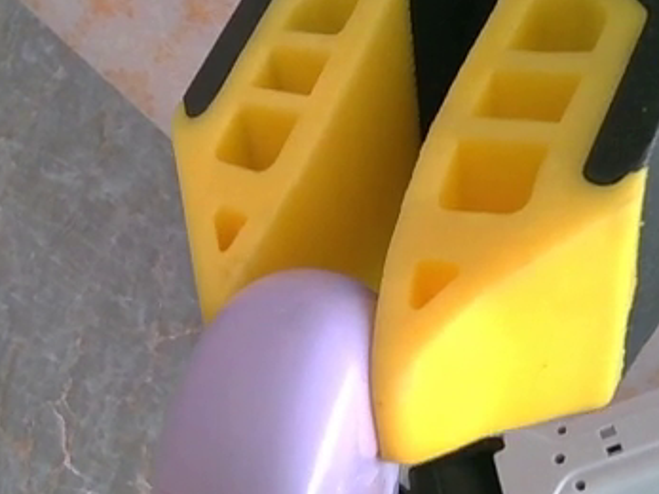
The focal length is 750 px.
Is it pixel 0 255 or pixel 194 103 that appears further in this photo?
pixel 0 255

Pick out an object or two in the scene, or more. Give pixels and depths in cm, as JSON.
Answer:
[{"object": "case", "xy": [268, 470], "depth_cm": 6.9}]

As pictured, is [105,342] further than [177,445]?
Yes

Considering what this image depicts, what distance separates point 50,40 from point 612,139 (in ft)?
2.067

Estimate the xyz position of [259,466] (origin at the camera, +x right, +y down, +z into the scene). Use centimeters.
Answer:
(-0.7, 2.1, 6.9)

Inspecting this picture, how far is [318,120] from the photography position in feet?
0.331

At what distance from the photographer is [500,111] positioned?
9.6cm

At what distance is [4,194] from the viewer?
0.493 metres

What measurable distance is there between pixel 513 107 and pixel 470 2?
1.79 inches

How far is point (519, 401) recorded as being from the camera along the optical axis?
0.301ft

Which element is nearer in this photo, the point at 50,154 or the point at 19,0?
the point at 50,154

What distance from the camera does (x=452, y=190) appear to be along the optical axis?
3.57 inches

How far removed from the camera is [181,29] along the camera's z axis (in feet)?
2.229

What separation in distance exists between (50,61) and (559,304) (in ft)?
2.001

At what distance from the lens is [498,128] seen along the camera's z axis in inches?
3.51

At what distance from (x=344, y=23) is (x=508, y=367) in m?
0.059

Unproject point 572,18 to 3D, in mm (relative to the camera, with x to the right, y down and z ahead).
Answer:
(31, -29, 99)

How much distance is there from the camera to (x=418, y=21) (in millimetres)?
121
